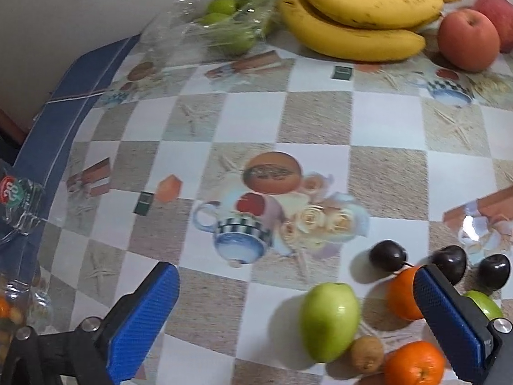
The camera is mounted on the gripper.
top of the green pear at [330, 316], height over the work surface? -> Around 3.3 cm.
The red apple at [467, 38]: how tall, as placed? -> Around 5.4 cm.
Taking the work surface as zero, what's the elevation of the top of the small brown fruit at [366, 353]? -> Around 2.2 cm.
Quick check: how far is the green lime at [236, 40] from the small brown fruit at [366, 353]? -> Around 32.4 cm.
